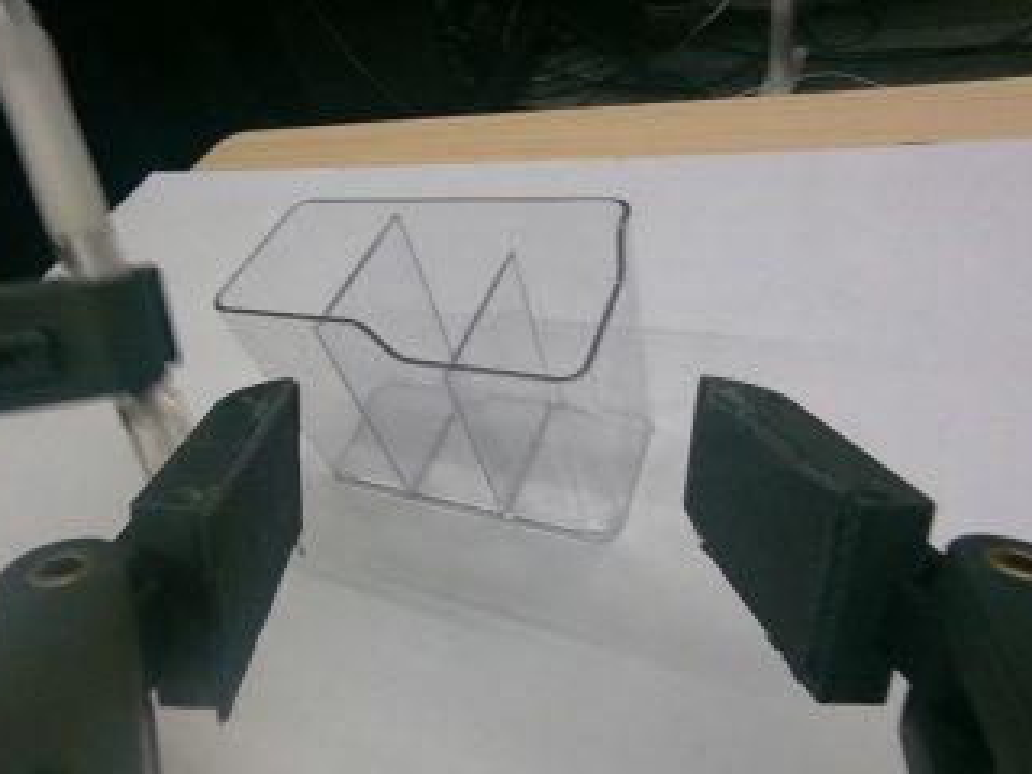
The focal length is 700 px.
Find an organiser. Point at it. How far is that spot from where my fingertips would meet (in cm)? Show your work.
Where the fingertips would meet: pixel (489, 427), depth ~ 11.2 cm
Organiser: pixel (436, 307), depth ~ 27.8 cm
Ahead = object depth - fingertip depth = 27.8 - 11.2 = 16.6 cm
Right of the fingertips ~ -0.8 cm
Down from the fingertips ~ -3.7 cm
Total distance = sqrt(ahead**2 + right**2 + down**2) = sqrt(16.6**2 + (-0.8)**2 + (-3.7)**2) = 17.0 cm
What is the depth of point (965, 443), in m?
0.232
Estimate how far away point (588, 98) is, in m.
1.638
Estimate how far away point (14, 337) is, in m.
0.131
